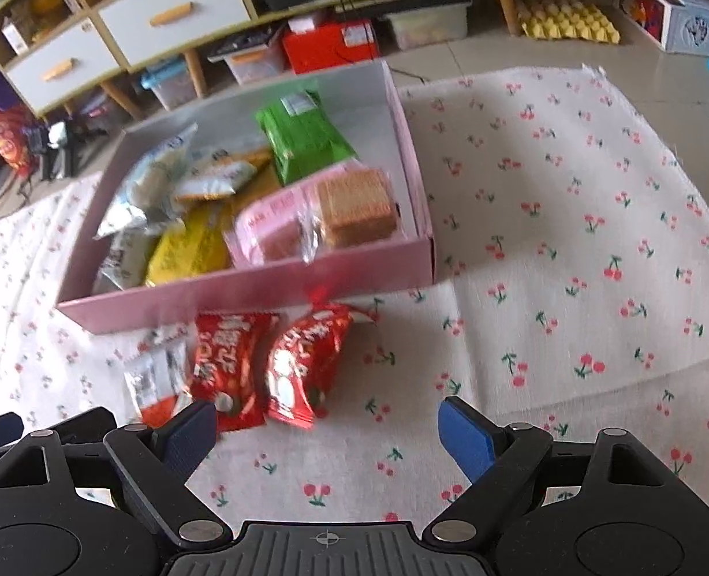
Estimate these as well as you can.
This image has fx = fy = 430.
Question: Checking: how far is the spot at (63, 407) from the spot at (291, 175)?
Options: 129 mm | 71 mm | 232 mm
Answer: 232 mm

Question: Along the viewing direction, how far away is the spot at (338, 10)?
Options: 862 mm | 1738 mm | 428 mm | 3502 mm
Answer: 862 mm

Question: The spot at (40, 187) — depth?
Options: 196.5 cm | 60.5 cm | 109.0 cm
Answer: 109.0 cm

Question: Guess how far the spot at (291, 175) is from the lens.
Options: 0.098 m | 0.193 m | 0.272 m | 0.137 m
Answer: 0.272 m

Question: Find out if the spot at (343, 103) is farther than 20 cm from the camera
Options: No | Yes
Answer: Yes

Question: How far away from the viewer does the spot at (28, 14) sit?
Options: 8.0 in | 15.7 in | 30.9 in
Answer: 30.9 in

